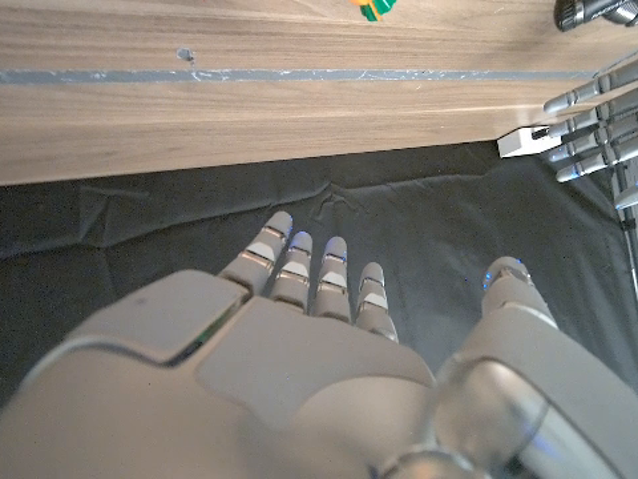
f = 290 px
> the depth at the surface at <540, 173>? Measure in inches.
28.0 in.
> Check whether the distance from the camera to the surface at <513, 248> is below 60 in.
Yep.
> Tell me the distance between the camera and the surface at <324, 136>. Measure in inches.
20.1 in.
